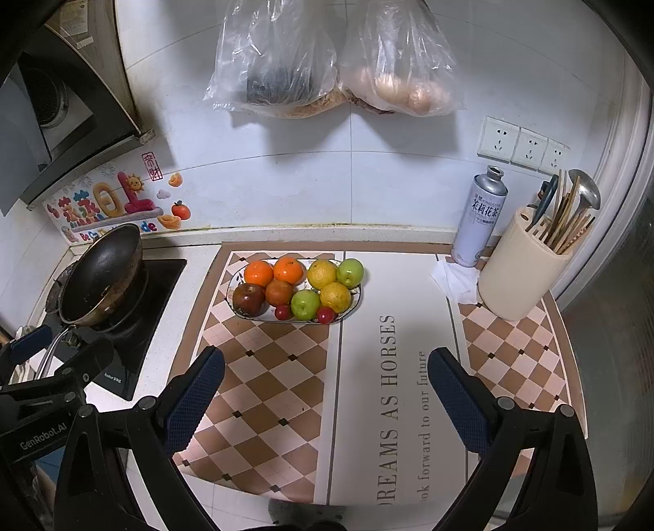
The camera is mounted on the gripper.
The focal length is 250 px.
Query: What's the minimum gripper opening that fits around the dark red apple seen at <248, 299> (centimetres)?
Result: About 6.6 cm.
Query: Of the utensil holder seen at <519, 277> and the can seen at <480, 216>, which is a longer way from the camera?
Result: The can.
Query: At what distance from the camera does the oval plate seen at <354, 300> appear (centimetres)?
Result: About 48.8 cm.
